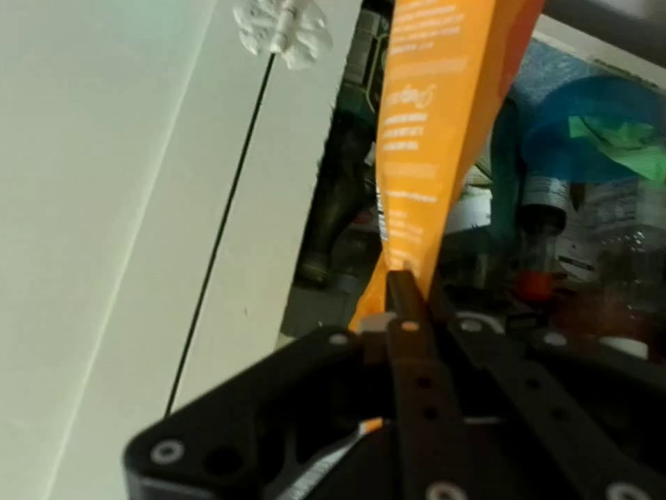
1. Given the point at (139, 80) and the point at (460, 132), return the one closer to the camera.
the point at (460, 132)
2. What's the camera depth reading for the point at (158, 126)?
approximately 270 millimetres
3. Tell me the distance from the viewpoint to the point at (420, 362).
approximately 105 millimetres
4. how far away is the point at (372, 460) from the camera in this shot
approximately 86 millimetres
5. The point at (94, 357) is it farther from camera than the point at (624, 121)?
no
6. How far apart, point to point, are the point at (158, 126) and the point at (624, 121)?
approximately 342 millimetres
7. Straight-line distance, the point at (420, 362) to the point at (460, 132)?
approximately 75 millimetres
